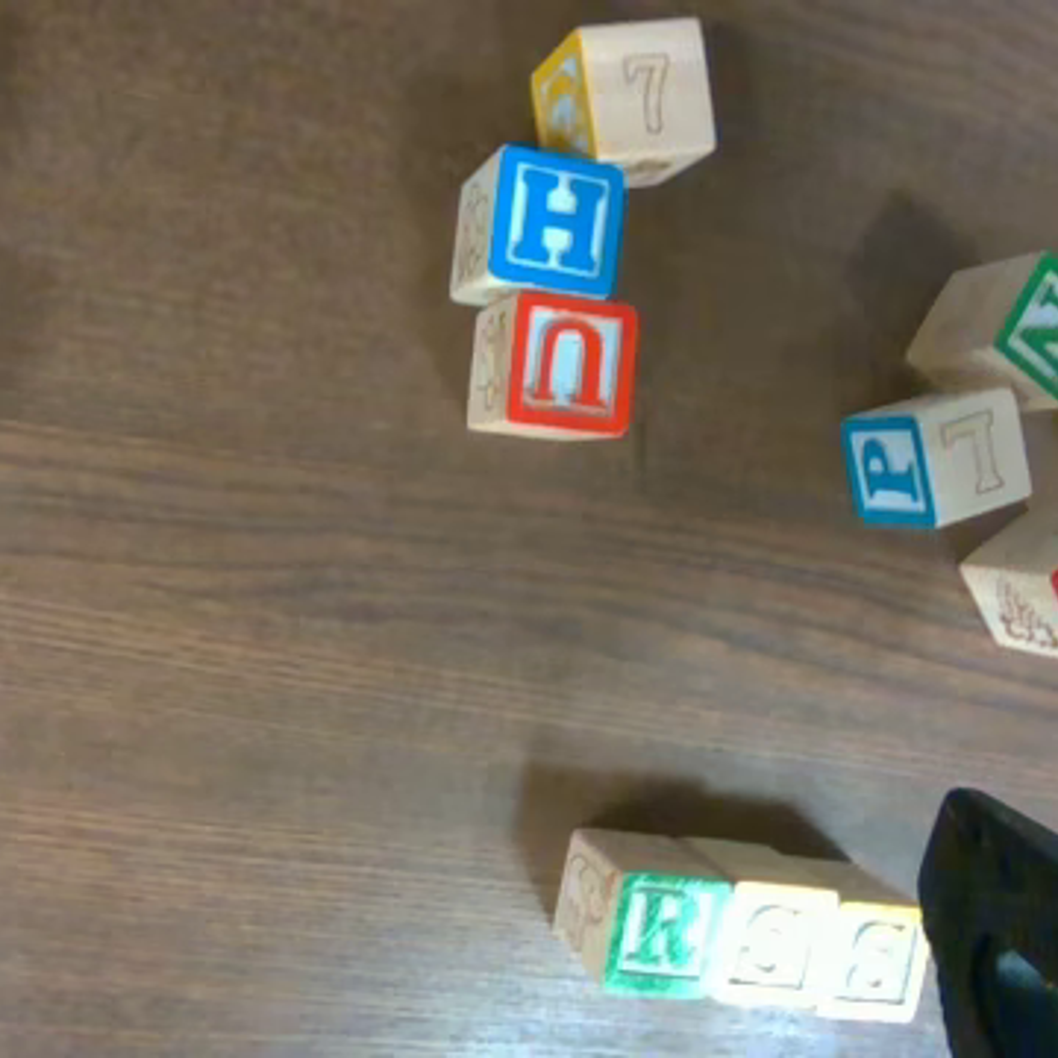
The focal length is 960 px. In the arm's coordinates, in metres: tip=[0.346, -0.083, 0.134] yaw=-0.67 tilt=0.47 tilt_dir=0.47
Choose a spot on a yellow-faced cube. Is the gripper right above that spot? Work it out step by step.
Yellow-faced cube: at (618, 86)
Going straight down, the gripper lands at: (267, 650)
Offset right in the picture ≈ 0.075 m
Offset up in the picture ≈ 0.131 m
Picture right, in the arm's axes = (cos(yaw), sin(yaw)) = (cos(-0.67), sin(-0.67)) = (0.784, -0.621)
Picture up, in the arm's axes = (-sin(yaw), cos(yaw)) = (0.621, 0.784)
Move = offset right * picture right + offset up * picture up = 0.075 * (0.784, -0.621) + 0.131 * (0.621, 0.784) = (0.140, 0.056) m
New position = tip + move = (0.346, -0.083) + (0.140, 0.056) = (0.486, -0.027) m
Distance to move = sqrt(0.140^2 + 0.056^2) = 0.151 m
Lined up (within 0.02 m)? 0.151 >= 0.02, so no
